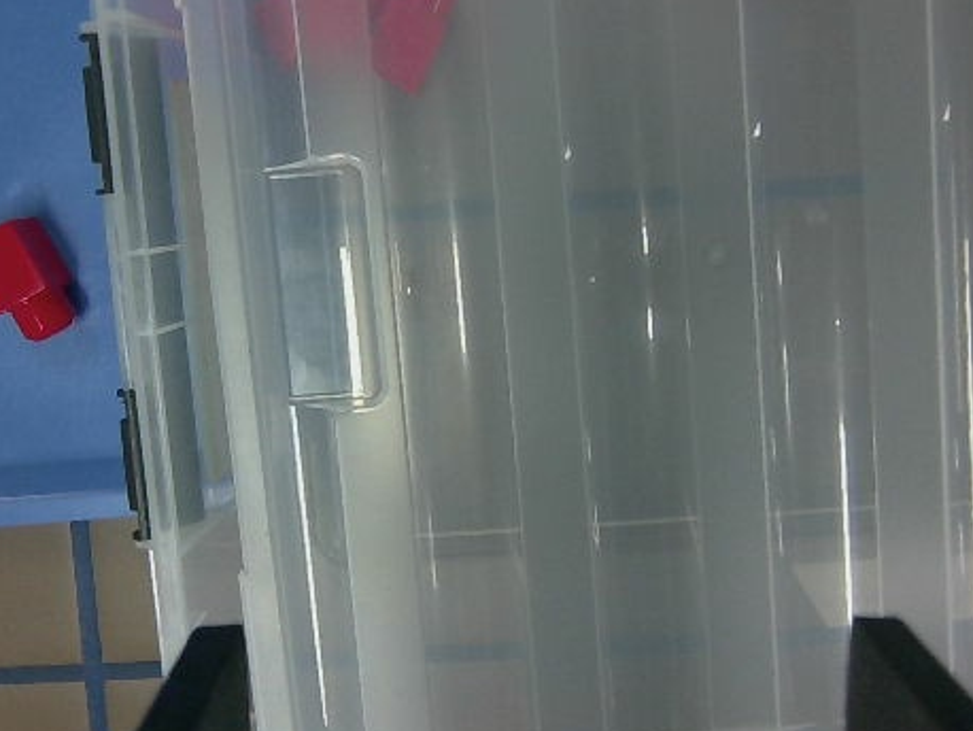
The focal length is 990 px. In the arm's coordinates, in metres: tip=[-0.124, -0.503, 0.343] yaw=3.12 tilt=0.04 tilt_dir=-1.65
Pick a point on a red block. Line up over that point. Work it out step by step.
Red block: pixel (18, 268)
Spot straight below the gripper: (493, 354)
Gap right in the picture ≈ -0.226 m
Gap up in the picture ≈ 0.049 m
Picture right, in the arm's axes = (cos(yaw), sin(yaw)) = (cos(3.12), sin(3.12)) = (-1.000, 0.022)
Picture up, in the arm's axes = (-sin(yaw), cos(yaw)) = (-0.022, -1.000)
Move = gap right · picture right + gap up · picture up = -0.226 · (-1.000, 0.022) + 0.049 · (-0.022, -1.000) = (0.225, -0.054) m
New position = tip + move = (-0.124, -0.503) + (0.225, -0.054) = (0.101, -0.557) m
Distance to move = √(0.225² + (-0.054)²) = 0.231 m
Lined up to begin with (within 0.02 m)? 0.231 ≥ 0.02, so no
